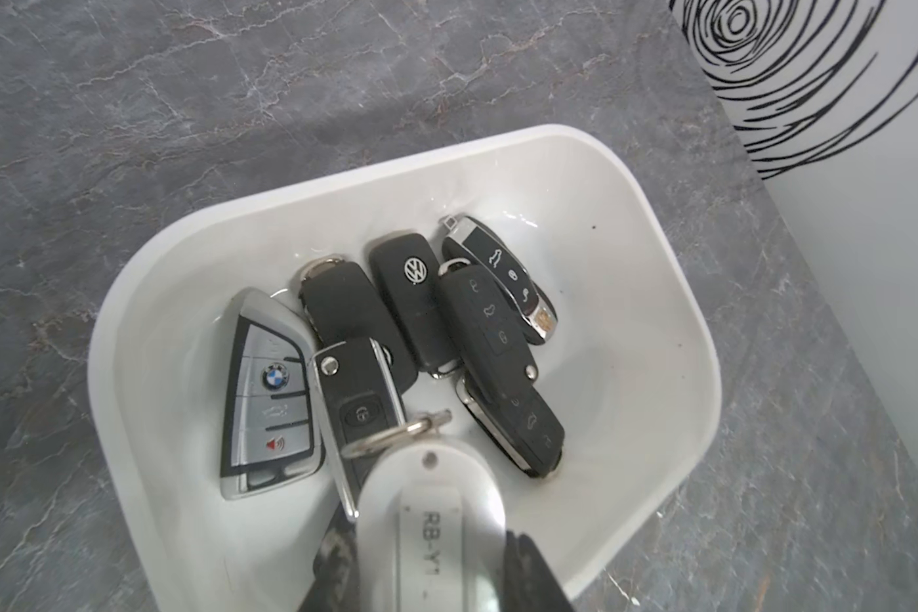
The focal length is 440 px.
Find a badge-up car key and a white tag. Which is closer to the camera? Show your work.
Badge-up car key: at (271, 442), depth ≈ 17.9 cm
White tag: at (428, 540), depth ≈ 8.6 cm
Comparison: 8.6 < 17.9
Answer: white tag
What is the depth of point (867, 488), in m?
0.362
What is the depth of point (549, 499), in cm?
22.5
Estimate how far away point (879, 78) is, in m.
0.373
